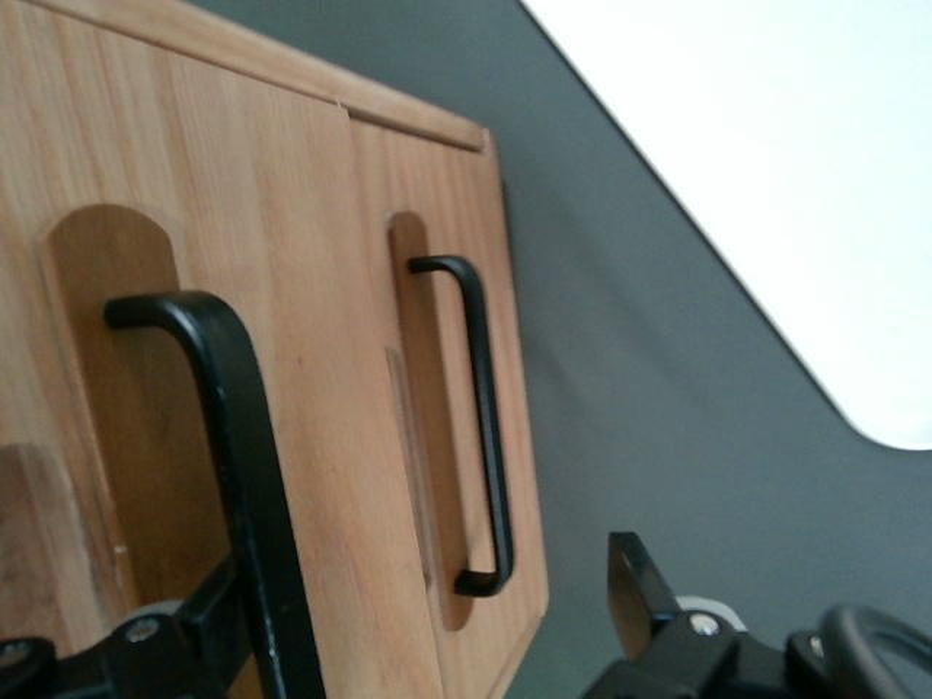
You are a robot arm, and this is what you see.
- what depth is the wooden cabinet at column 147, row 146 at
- Roughly 14.2 cm from the viewpoint.
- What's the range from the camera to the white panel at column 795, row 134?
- I'd say 30.1 cm.
